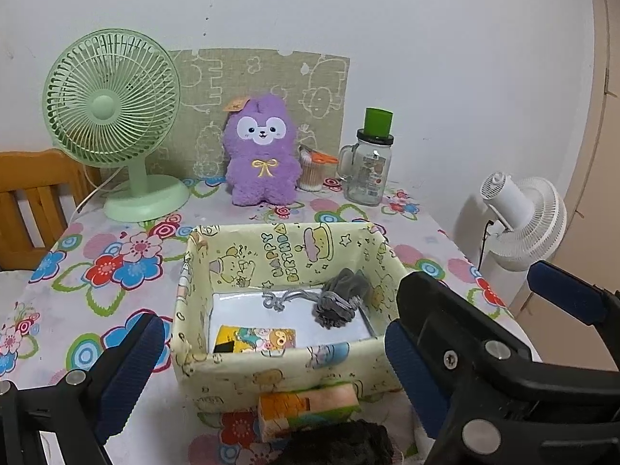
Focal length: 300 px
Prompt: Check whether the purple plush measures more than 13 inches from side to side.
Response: No

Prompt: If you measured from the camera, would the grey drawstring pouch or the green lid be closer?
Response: The grey drawstring pouch

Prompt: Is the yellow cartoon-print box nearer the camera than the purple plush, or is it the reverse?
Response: The yellow cartoon-print box

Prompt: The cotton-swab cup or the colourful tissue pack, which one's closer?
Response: The colourful tissue pack

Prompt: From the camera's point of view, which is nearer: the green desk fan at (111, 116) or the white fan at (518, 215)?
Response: The green desk fan

